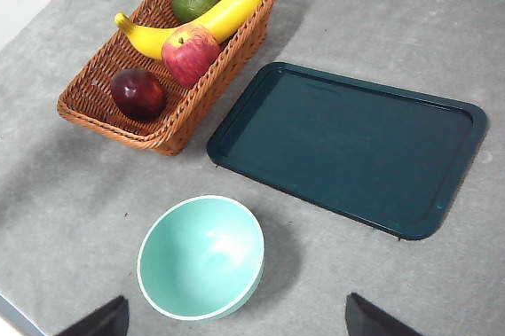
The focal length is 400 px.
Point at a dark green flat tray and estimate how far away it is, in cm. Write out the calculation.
Pixel: (350, 146)
Endpoints: (241, 95), (462, 181)
Span in the image = sqrt((462 - 241)^2 + (181 - 95)^2) = 237 px
Actual span: about 27.0 cm
Depth = focal length * actual span / span in the image = 400 * 27.0 / 237 = 45.6 cm
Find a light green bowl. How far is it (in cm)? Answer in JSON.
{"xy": [201, 257], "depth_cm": 41.6}
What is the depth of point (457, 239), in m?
0.354
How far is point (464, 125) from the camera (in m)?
0.402
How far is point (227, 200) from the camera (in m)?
0.383
